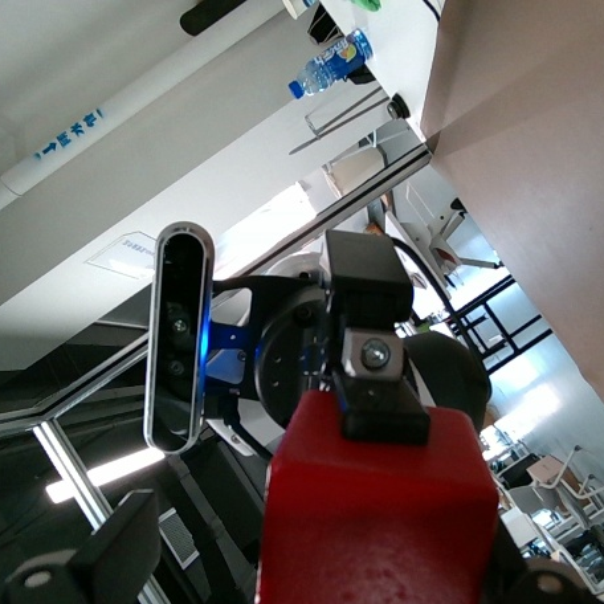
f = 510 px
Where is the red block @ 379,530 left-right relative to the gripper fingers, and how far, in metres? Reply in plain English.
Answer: For the fingers to line up with the red block @ 379,530, the hand should shift 0.017 metres to the right.
